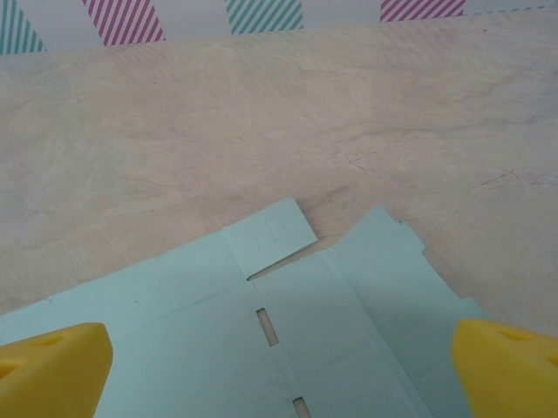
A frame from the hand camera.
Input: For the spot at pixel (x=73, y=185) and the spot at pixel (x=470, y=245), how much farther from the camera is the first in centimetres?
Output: 7.7 centimetres.
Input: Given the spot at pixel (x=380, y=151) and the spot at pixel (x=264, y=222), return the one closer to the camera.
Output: The spot at pixel (x=264, y=222).
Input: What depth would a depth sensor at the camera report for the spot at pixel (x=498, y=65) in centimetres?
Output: 28.7 centimetres.
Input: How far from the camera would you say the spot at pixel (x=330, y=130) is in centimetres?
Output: 26.1 centimetres.
